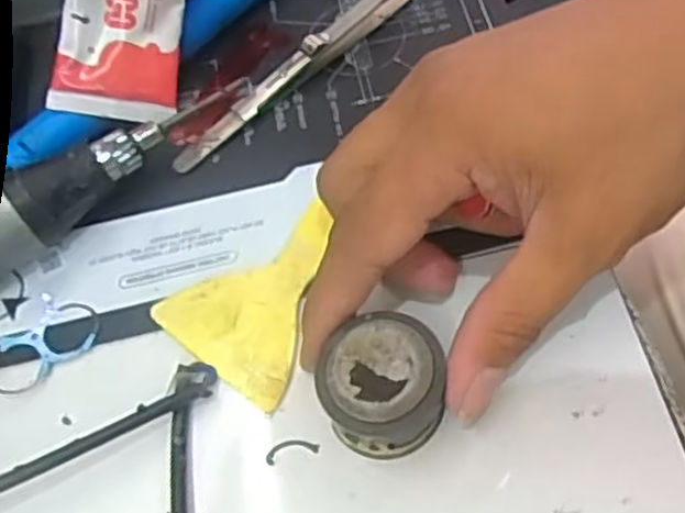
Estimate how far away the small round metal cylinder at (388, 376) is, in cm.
23.7
